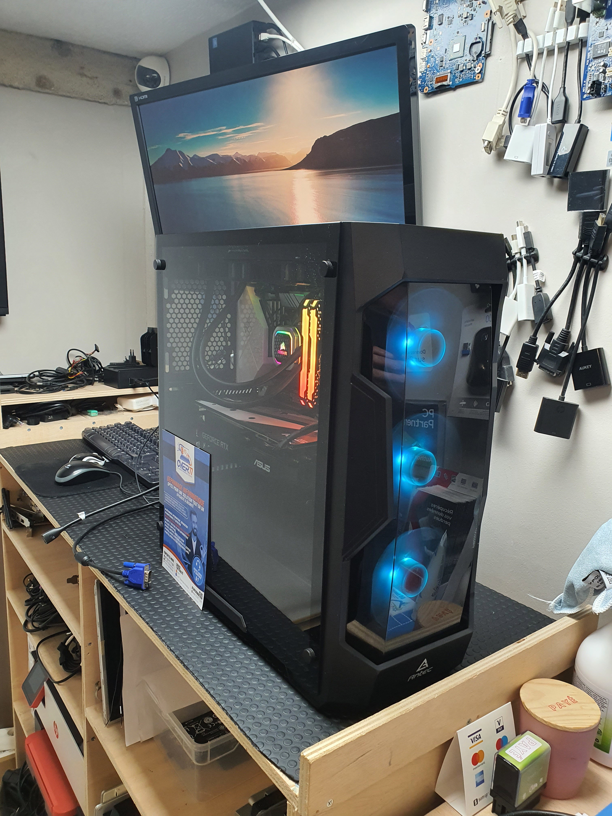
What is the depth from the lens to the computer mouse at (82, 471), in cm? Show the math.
Opposite edges: (57, 483), (111, 470)
Actual size parallel to the image plane: about 11.7 cm
Size in the image = sqrt((111 - 57)^2 + (483 - 470)^2) = 56 px
Focal length: about 610 px
Depth = focal length * actual size / size in the image = 610 * 11.7 / 56 = 127.4 cm
